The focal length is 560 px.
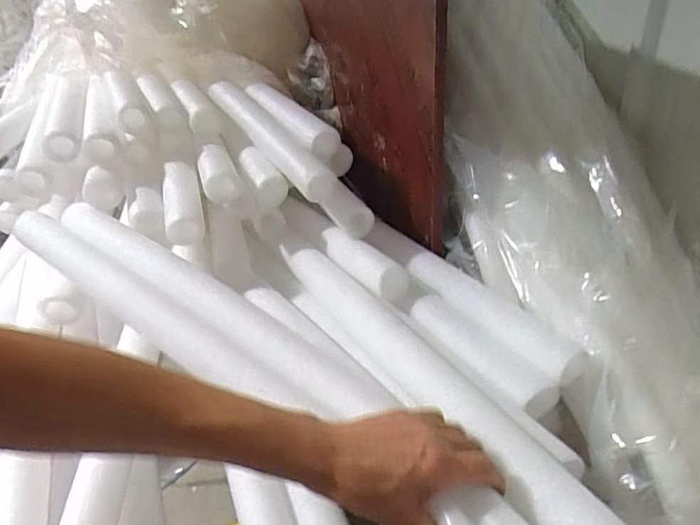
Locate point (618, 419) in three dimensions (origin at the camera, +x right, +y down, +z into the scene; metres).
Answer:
(0.245, 0.143, 0.506)

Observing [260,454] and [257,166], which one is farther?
[257,166]

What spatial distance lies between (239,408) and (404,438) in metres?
0.112

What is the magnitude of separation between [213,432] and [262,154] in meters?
0.463

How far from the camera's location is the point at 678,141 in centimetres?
67.5

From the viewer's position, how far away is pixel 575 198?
0.590 m

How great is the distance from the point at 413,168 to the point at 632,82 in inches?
11.92

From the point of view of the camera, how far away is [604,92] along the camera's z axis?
741 mm

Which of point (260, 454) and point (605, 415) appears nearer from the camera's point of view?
point (260, 454)

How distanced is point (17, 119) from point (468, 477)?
1.176 meters

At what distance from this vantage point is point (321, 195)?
2.286 feet

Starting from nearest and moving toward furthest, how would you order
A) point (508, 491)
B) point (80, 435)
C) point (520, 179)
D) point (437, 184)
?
point (80, 435), point (508, 491), point (520, 179), point (437, 184)

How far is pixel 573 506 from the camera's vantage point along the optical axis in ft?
1.243

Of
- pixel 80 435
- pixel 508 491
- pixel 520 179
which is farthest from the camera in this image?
pixel 520 179

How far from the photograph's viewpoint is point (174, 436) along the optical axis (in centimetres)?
35.6

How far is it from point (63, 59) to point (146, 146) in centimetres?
34.5

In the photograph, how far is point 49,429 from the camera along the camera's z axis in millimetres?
344

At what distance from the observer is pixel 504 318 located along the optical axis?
1.959 feet

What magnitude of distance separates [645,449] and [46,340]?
0.468m

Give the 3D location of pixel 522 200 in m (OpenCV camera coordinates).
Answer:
(0.185, -0.066, 0.596)

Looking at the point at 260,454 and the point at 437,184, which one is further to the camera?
the point at 437,184

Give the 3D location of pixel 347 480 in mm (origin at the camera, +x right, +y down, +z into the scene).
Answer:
(-1, 140, 360)

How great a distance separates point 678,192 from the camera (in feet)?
2.235
